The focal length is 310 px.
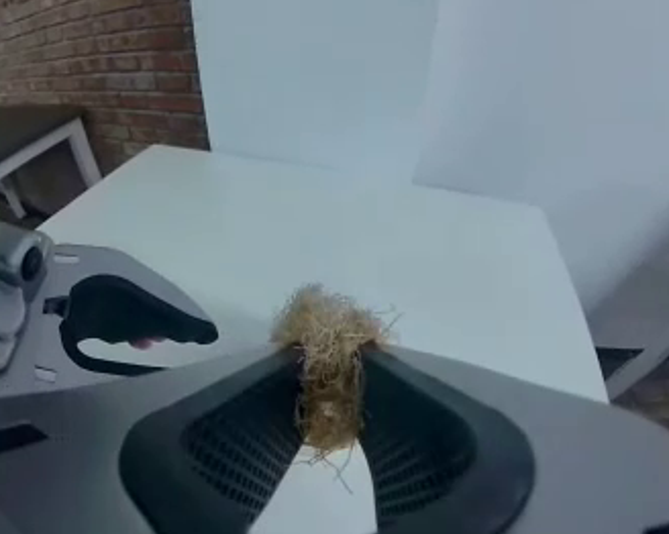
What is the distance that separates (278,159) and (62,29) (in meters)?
0.91

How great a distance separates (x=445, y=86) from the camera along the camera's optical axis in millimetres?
515

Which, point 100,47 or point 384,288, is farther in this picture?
point 100,47

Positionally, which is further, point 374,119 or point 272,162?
point 272,162

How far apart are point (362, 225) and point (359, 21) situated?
29.2cm

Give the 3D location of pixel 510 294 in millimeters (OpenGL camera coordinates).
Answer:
(209, -40, -347)

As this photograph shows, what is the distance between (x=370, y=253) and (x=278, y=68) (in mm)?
327

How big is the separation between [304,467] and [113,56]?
1033 mm

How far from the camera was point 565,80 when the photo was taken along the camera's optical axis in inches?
17.27

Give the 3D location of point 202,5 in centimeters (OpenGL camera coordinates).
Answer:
(-22.0, 41.2, -35.9)

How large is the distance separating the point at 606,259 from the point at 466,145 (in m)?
0.57

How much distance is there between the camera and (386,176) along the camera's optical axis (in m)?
0.51

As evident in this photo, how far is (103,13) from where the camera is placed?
1.743 ft

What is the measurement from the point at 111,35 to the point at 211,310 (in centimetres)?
86.3

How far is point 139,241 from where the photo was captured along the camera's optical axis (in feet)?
1.25

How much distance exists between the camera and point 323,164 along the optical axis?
52.5 cm

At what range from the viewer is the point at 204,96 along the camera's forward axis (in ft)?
1.59

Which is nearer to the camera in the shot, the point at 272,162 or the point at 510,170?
the point at 272,162

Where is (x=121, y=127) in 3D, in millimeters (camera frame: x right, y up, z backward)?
(-696, 416, -802)

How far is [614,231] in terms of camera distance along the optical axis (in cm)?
65.1

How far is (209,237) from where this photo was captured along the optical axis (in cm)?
39.6

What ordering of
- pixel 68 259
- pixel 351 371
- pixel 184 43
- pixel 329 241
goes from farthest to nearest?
pixel 184 43 > pixel 329 241 > pixel 68 259 > pixel 351 371

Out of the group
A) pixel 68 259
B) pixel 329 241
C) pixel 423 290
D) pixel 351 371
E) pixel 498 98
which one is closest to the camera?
pixel 351 371
